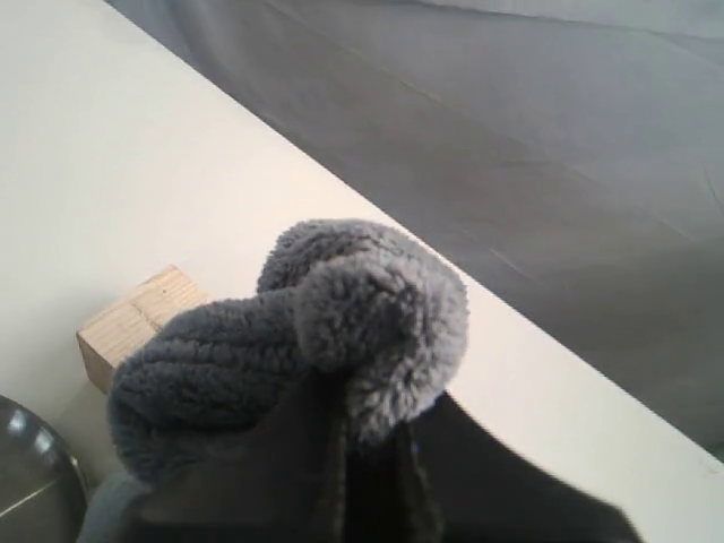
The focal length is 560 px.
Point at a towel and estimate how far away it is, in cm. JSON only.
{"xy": [341, 328], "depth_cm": 9.6}
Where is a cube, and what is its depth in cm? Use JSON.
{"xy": [141, 322], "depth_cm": 38.8}
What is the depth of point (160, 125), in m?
0.618
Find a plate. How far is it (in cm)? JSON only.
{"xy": [34, 476], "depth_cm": 38.3}
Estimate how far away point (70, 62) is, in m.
0.639
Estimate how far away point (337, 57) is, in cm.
110.0
